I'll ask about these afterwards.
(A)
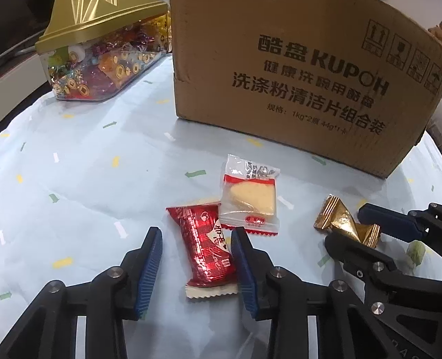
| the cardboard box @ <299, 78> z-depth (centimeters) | 13.8 |
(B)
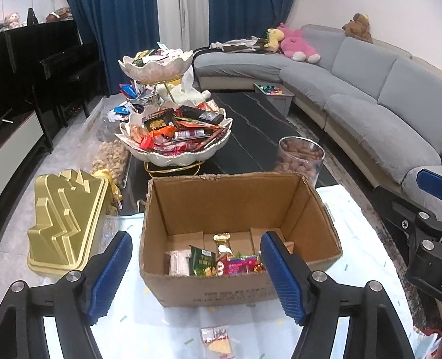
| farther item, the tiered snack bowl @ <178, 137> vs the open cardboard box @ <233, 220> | tiered snack bowl |
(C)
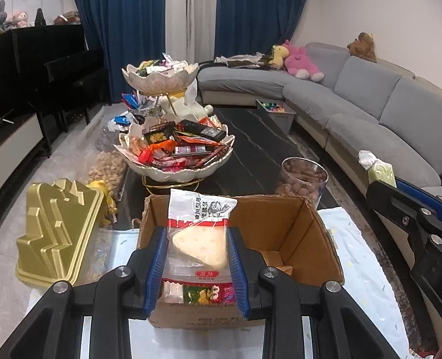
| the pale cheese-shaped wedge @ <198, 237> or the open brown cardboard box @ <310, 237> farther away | open brown cardboard box |
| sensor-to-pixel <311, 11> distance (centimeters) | 200.1 |
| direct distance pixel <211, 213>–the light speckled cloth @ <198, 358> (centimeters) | 26.3 |
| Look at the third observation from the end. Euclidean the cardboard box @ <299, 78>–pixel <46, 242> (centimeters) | 22.0 |
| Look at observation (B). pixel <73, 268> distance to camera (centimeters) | 22.3 |
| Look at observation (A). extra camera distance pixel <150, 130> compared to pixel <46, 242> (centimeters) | 8.0 |
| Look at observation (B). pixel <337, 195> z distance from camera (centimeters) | 49.0 |
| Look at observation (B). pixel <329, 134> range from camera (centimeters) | 125.9 |
